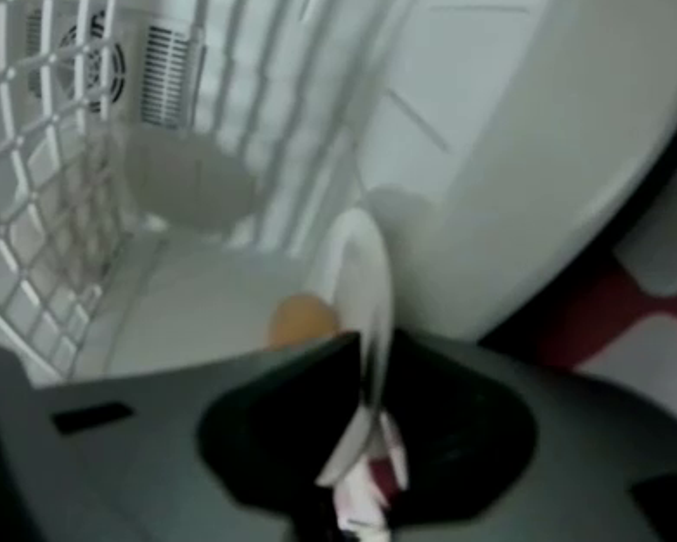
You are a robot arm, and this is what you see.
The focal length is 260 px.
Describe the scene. A gripper with dark fingertips reaches into a white compartment, with a thin white rounded item between its fingers. A rounded orange-brown object sits just beyond, and a white wire grid and slotted vents are on the left. Something red and white is partly visible on the right.
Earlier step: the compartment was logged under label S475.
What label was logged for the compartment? S475
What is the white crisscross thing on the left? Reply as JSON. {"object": "wire grid"}
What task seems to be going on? Handling a thin white item inside a white compartment
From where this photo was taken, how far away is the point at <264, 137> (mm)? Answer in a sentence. It's 213 millimetres away.
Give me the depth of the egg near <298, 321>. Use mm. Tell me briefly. About 154 millimetres.
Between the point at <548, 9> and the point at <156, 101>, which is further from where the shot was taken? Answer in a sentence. The point at <156, 101> is further away.
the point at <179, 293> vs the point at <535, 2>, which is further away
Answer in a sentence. That would be the point at <179, 293>.
